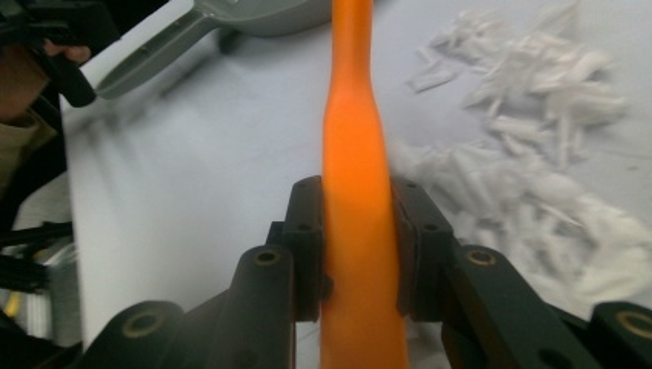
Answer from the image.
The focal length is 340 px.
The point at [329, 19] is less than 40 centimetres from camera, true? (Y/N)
Y.
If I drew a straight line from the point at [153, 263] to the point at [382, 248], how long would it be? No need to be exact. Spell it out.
Eighteen centimetres.
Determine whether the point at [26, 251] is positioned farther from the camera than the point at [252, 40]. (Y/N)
Y.
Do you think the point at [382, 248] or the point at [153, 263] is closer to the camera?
The point at [382, 248].
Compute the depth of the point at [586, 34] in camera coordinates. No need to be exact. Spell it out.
Seventeen centimetres.
